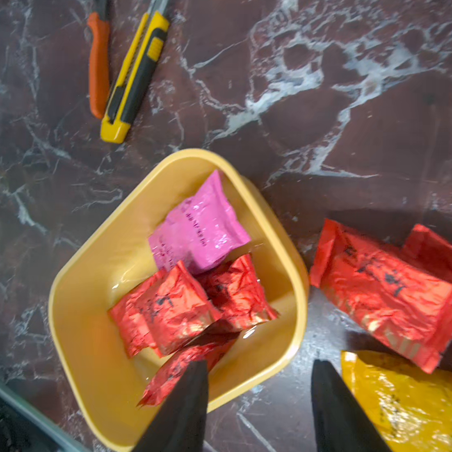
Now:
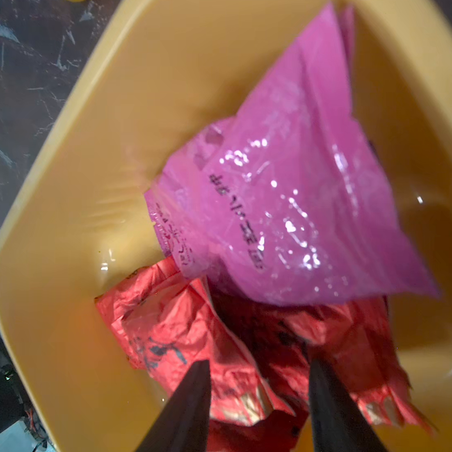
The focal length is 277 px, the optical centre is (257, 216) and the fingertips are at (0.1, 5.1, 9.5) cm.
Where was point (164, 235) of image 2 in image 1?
[160, 255]
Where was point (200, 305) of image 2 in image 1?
[181, 273]
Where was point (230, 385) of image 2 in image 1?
[194, 313]
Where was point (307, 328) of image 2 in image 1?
[227, 278]
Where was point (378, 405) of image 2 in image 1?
[259, 312]
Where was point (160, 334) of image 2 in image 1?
[162, 290]
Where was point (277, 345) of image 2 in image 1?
[215, 294]
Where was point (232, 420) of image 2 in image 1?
[195, 331]
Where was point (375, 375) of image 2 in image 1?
[256, 297]
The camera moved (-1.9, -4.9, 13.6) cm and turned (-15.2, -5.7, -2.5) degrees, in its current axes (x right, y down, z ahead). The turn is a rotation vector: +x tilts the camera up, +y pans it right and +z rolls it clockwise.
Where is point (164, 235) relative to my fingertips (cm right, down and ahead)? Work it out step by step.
Match in image 1: (160, 255)
Lens distortion: small
Corrected for the turn = (160, 255) rotated by (15.2, 5.7, 2.5) degrees = (190, 177)
Disparity in y = 177 - 235 = -58 px
Pixels from centre = 177 - 216 = -39 px
Depth = (focal length * move down - pixels from centre * move ahead) / disparity = (277 * (-4.9) - (-39) * 13.6) / (-58) = (-1357.3 - (-530.4)) / (-58) = -826.9 / (-58) = 14.3 cm
Right of the camera = (x - centre x) * depth / focal length = (164 - 257) * 14.3 / 277 = -4.8 cm
Down from the camera = (y - centre y) * depth / focal length = (235 - 216) * 14.3 / 277 = 1.0 cm
From the fingertips = (right, down, depth) - fingertips = (-4.8, 1.0, 14.3) - (0.1, 5.1, 9.5) = (-4.9, -4.1, 4.8) cm
Between the fingers? no
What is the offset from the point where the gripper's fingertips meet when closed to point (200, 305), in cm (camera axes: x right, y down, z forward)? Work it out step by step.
Match in image 1: (181, 273)
Lens distortion: small
Corrected for the turn = (181, 273) rotated by (15.2, 5.7, 2.5) degrees = (210, 196)
Disparity in y = 196 - 305 = -109 px
Pixels from centre = 196 - 216 = -20 px
Depth = (focal length * move down - pixels from centre * move ahead) / disparity = (277 * (-4.9) - (-20) * 13.6) / (-109) = (-1357.3 - (-272)) / (-109) = -1085.3 / (-109) = 10.0 cm
Right of the camera ~ -2.1 cm
Down from the camera ~ 3.0 cm
From the fingertips = (right, down, depth) - fingertips = (-2.1, 3.0, 10.0) - (0.1, 5.1, 9.5) = (-2.2, -2.1, 0.5) cm
Between the fingers? maybe
